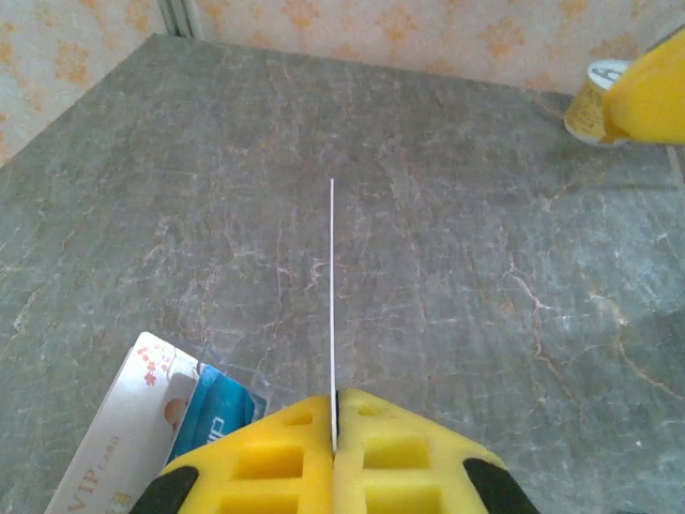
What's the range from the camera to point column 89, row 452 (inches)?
7.1
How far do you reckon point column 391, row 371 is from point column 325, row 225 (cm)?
15.3
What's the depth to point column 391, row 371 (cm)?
31.5
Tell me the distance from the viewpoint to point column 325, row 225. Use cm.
40.1
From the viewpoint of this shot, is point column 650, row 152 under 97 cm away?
Yes.
